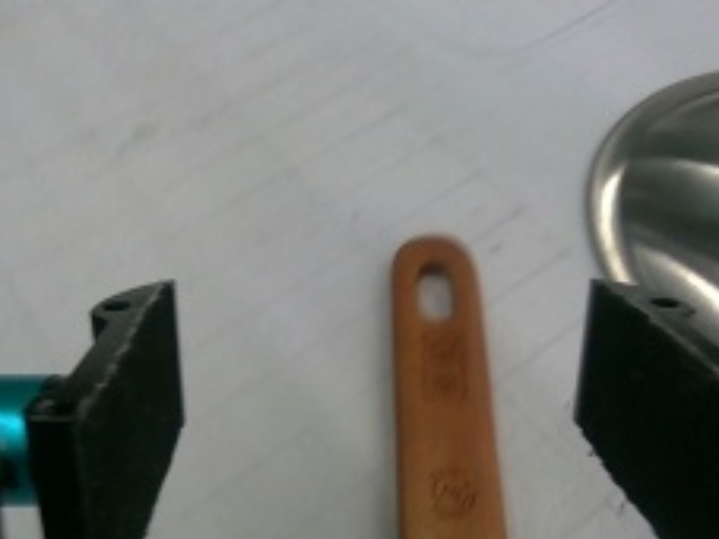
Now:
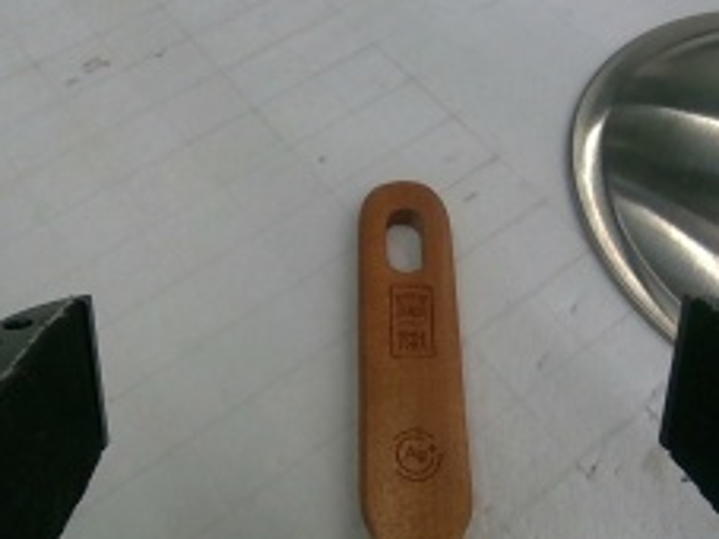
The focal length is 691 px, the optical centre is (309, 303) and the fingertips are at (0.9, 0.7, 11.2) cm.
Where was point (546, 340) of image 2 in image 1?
[573, 383]
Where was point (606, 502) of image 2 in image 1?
[636, 538]
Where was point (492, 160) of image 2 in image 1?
[516, 213]
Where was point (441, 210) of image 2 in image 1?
[469, 261]
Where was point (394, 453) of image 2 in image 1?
[431, 491]
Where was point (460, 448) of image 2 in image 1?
[492, 486]
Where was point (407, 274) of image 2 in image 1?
[438, 321]
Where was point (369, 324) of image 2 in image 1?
[403, 370]
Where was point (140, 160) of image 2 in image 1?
[187, 219]
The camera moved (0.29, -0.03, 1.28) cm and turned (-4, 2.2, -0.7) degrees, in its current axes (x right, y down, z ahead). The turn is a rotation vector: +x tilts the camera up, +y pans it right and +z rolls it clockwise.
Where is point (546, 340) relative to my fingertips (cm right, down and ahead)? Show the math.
Match in image 1: (573, 383)
Lens distortion: small
Without the rotation = (573, 383) rotated by (4, -2.2, 0.7) degrees = (541, 337)
Parallax in x = 541 - 546 = -5 px, too small to triangulate
Depth ≈ 17.7 cm
Right of the camera = (x - centre x) × depth / focal length = (546 - 309) × 17.7 / 691 = 6.1 cm
Down from the camera = (y - centre y) × depth / focal length = (340 - 303) × 17.7 / 691 = 0.9 cm
Offset = (right, down, depth) - fingertips = (6.1, 0.9, 17.7) - (0.9, 0.7, 11.2) = (5.2, 0.2, 6.5) cm
If I closed now, would that point be between the fingertips? no
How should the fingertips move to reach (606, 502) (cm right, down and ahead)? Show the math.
Match in image 1: (636, 538)
Lens distortion: small
Without the rotation = (636, 538) rotated by (4, -2.2, 0.7) degrees = (595, 486)
Parallax in y = 486 - 502 = -16 px
Pixels from centre = 486 - 303 = 183 px
Depth = (focal length × move down - pixels from centre × move ahead) / parallax = (691 × (-0.03) - 183 × 1.28) / (-16) = (-20.73 - 234.24) / (-16) = -254.97 / (-16) = 15.9 cm
Right of the camera = (x - centre x) × depth / focal length = (606 - 309) × 15.9 / 691 = 6.8 cm
Down from the camera = (y - centre y) × depth / focal length = (502 - 303) × 15.9 / 691 = 4.6 cm
Offset = (right, down, depth) - fingertips = (6.8, 4.6, 15.9) - (0.9, 0.7, 11.2) = (5.9, 3.9, 4.7) cm
If I closed now, would that point be between the fingertips? no
